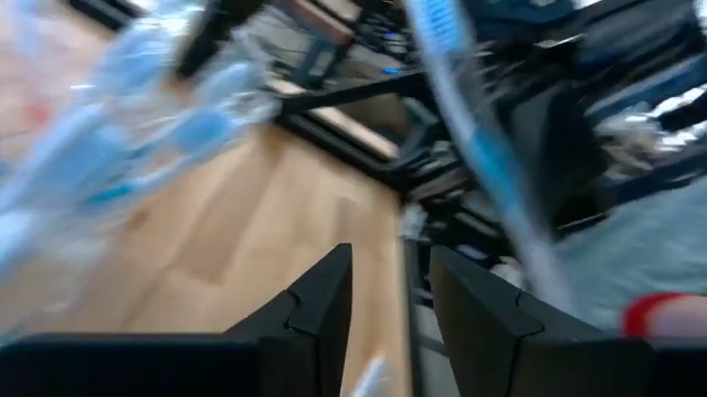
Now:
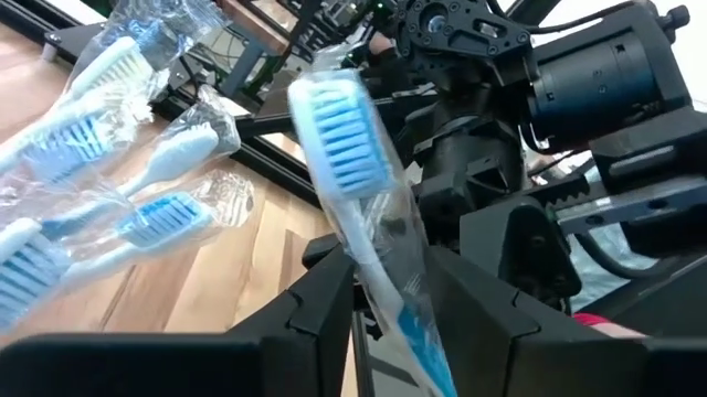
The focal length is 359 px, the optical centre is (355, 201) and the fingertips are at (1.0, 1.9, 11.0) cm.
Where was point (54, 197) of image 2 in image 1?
[128, 114]
